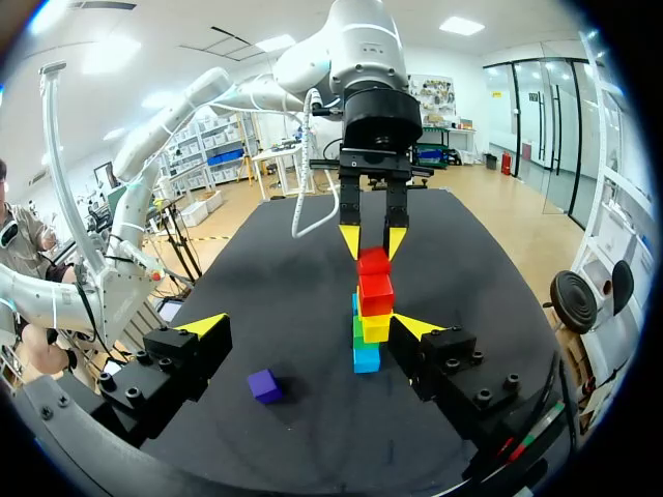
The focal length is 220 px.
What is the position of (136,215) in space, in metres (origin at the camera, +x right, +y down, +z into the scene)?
(-0.572, -0.078, 0.514)

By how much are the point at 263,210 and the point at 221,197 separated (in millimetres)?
3110

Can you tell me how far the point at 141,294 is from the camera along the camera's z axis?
47.4 cm

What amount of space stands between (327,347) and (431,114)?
15.567 ft

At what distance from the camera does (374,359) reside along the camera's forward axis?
21.5 centimetres

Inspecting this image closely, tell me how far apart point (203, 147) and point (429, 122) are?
16.015ft

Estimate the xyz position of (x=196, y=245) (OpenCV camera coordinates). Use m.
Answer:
(-1.398, 0.061, 2.263)

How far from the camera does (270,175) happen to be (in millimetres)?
4188

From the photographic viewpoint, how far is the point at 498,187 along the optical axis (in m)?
2.45

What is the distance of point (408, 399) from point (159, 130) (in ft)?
2.87

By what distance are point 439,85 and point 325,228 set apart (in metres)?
4.66

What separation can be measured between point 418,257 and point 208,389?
16.67 inches

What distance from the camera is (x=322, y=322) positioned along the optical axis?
1.013ft

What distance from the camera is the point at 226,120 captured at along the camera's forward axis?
379.7 cm

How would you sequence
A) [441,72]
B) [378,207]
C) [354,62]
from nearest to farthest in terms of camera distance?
[354,62] < [378,207] < [441,72]

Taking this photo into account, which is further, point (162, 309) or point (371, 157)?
point (162, 309)

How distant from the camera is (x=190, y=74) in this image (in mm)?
2869

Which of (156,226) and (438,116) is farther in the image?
(438,116)

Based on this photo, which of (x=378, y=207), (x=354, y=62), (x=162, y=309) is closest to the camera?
(x=354, y=62)

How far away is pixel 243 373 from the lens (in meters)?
0.24

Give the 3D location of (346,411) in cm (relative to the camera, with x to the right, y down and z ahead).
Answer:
(3.3, 19.2, 18.9)

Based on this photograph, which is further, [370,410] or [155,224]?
[155,224]

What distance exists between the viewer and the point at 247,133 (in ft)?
13.04
